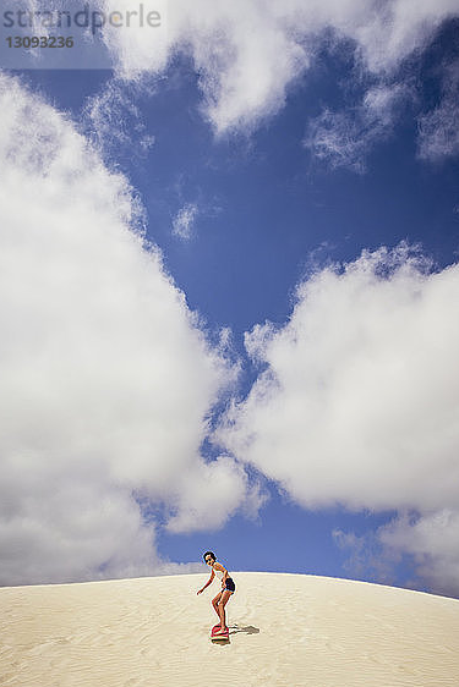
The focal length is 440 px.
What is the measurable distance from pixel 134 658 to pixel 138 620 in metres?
4.21

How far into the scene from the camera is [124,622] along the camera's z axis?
1596 centimetres

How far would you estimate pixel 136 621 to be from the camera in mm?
16113

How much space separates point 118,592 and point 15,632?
7.79 m

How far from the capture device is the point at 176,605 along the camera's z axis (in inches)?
722

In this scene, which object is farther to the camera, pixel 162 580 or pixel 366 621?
pixel 162 580

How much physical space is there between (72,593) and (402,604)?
15.9 metres

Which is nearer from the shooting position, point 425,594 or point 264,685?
point 264,685

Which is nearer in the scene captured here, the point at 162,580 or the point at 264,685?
the point at 264,685

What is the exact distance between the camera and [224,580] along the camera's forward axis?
42.8ft

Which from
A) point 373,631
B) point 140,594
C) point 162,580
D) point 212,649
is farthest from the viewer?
point 162,580

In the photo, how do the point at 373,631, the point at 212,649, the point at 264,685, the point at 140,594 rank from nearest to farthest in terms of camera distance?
the point at 264,685, the point at 212,649, the point at 373,631, the point at 140,594

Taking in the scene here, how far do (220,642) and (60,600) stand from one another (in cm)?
1010

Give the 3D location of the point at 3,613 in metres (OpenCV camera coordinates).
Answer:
(-8.86, 10.64, 16.98)

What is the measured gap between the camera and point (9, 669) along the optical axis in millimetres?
11549

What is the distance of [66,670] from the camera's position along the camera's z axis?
37.7 ft

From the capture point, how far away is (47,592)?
71.1ft

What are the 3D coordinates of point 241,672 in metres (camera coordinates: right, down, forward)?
(0.31, 8.40, 10.99)

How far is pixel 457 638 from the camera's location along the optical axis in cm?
1550

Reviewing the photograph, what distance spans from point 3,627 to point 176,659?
7.09 m

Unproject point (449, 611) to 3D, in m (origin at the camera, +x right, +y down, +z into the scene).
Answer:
(10.37, 12.75, 20.54)

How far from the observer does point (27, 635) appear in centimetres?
1436

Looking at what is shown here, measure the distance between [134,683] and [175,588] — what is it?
12218 mm
